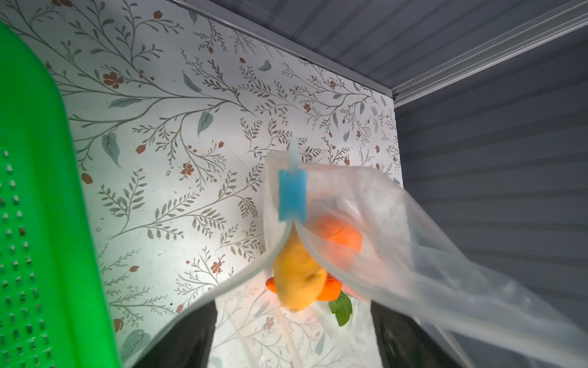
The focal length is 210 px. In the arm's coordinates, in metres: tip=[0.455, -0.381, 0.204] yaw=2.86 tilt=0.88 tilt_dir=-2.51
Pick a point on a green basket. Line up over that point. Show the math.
Green basket: at (56, 325)
Spot straight below the gripper: (197, 257)
Error right in the image ≈ -0.091 m
Error up in the image ≈ -0.018 m
Image right, in the arm's axes = (cos(yaw), sin(yaw)) = (cos(2.86), sin(2.86)) = (-0.961, 0.278)
Image up, in the arm's axes = (-sin(yaw), cos(yaw)) = (-0.278, -0.961)
Move = error right × image right + error up × image up = -0.091 × (-0.961, 0.278) + (-0.018) × (-0.278, -0.961) = (0.092, -0.008) m
New position = tip + move = (0.455, -0.381) + (0.092, -0.008) = (0.547, -0.389) m
Length of the move = √(0.092² + (-0.008)²) = 0.092 m
Lined up already (within 0.02 m)? 0.092 ≥ 0.02, so no
